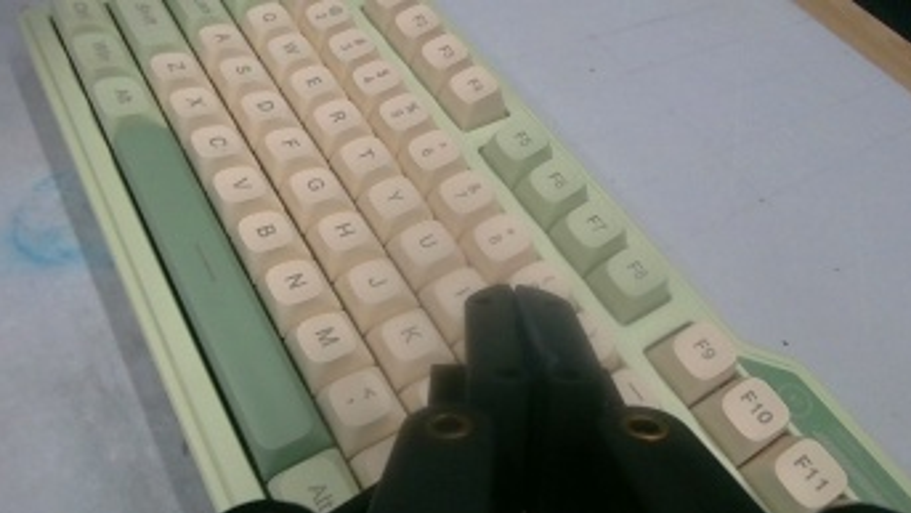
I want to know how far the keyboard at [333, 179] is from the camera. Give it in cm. Around 17.2 centimeters
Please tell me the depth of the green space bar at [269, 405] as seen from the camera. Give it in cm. Around 13.6 centimeters
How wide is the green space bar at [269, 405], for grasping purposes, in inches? Around 0.7 inches
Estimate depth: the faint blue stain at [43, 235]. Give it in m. Around 0.181 meters
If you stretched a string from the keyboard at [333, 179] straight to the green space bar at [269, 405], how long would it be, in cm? Around 7.2 centimeters
